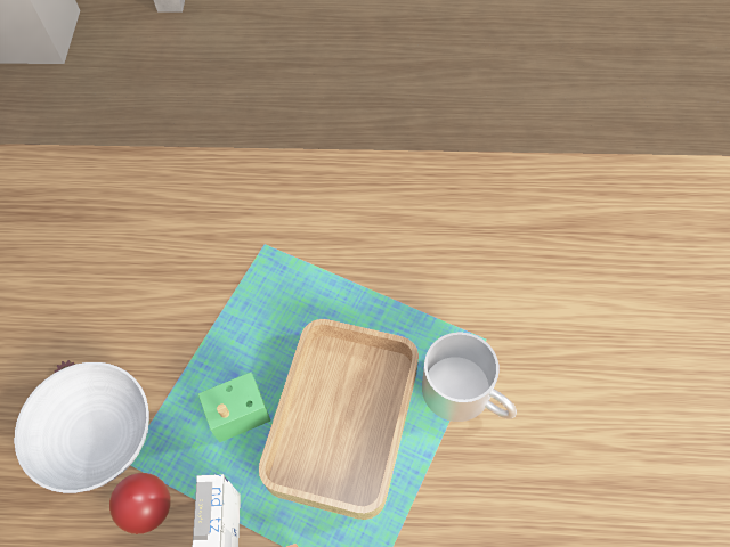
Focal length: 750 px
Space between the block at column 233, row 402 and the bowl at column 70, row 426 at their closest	61 mm
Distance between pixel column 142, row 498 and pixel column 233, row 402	143 mm
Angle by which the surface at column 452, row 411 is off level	90 deg
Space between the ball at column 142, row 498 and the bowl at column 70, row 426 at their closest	7 mm
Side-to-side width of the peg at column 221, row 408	11 mm
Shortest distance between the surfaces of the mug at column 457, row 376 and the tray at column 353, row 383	9 mm
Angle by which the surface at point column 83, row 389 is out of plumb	46 deg
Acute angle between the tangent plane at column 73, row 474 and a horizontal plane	38 deg
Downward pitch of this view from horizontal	62 deg
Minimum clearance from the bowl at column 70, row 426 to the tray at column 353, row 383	137 mm
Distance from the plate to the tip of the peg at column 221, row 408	19 mm
